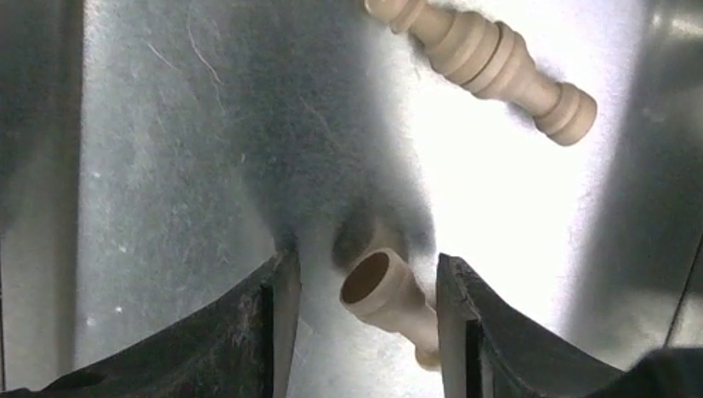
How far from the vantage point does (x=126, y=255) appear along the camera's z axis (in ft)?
0.490

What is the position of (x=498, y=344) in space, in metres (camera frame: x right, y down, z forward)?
(0.021, 0.020, 0.085)

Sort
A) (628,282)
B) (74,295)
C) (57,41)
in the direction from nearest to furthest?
(57,41)
(74,295)
(628,282)

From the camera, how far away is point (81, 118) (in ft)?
0.447

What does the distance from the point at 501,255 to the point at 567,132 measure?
0.042 meters

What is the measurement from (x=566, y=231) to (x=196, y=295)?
99 millimetres

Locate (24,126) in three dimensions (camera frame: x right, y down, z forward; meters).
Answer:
(-0.069, -0.015, 0.135)

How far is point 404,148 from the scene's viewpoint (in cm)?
15.0

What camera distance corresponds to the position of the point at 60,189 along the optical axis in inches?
5.55

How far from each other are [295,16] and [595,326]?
12.3 cm

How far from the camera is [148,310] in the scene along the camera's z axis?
0.510ft

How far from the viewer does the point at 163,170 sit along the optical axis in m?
0.143

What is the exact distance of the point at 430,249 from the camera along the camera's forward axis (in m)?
0.161

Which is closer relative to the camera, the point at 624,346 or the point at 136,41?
the point at 136,41

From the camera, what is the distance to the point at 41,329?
0.152 meters

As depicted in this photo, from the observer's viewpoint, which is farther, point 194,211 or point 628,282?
point 628,282

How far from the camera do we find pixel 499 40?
12.9 centimetres

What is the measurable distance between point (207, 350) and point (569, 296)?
11.9 centimetres

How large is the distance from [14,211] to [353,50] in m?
0.084

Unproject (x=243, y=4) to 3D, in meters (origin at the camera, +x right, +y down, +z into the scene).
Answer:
(-0.023, -0.042, 0.133)

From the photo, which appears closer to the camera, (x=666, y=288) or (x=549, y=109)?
(x=549, y=109)

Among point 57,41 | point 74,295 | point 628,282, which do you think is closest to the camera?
point 57,41
